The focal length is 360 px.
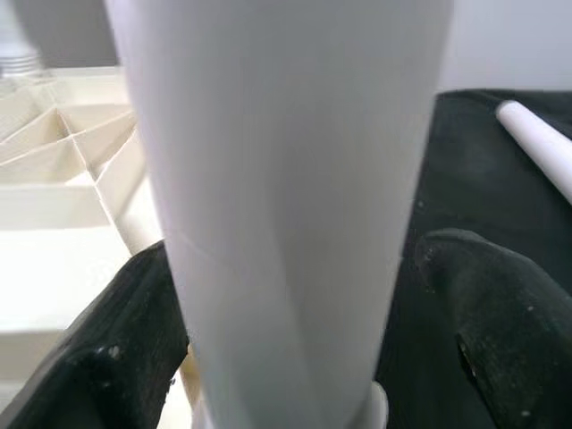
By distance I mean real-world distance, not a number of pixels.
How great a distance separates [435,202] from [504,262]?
0.165 metres

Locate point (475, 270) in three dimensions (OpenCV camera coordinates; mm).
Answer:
(39, 12, 73)

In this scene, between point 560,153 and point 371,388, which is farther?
point 560,153

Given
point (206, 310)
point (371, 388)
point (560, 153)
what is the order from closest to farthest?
point (206, 310), point (371, 388), point (560, 153)

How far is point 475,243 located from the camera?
0.256ft

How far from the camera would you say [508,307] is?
64 millimetres

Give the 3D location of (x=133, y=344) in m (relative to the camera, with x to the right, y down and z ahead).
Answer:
(-0.026, 0.023, 0.060)

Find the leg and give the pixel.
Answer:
(286, 180)

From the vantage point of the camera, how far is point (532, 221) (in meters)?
0.208

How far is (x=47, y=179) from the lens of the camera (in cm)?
26.2

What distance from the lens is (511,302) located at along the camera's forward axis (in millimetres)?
64

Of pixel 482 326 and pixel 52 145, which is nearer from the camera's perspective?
pixel 482 326

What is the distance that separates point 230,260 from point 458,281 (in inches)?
2.09

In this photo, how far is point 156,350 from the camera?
2.61 inches

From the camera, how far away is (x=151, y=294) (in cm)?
6.8

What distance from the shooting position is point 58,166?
26.9 cm
